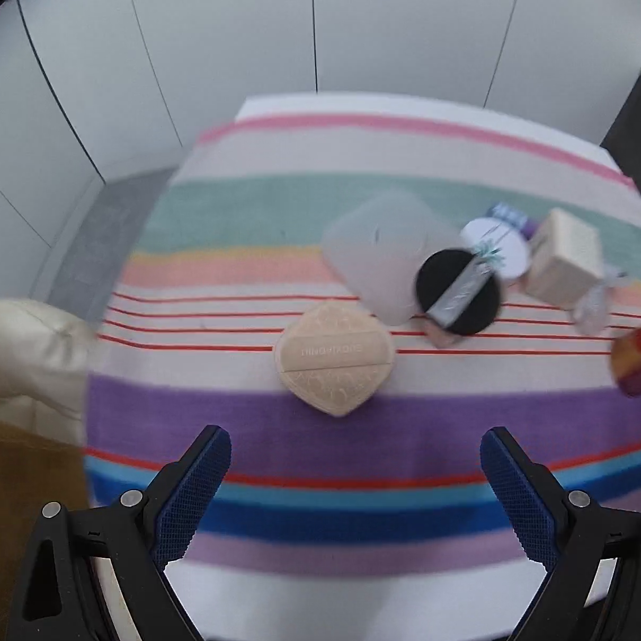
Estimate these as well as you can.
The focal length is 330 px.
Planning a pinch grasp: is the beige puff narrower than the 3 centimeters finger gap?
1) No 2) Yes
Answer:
1
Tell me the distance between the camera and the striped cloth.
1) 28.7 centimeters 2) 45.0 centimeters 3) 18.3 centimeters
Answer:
3
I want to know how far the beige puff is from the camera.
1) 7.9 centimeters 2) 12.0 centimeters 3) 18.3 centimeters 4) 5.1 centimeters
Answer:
3
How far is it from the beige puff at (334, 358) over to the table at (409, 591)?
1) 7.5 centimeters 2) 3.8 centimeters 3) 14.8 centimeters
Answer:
3
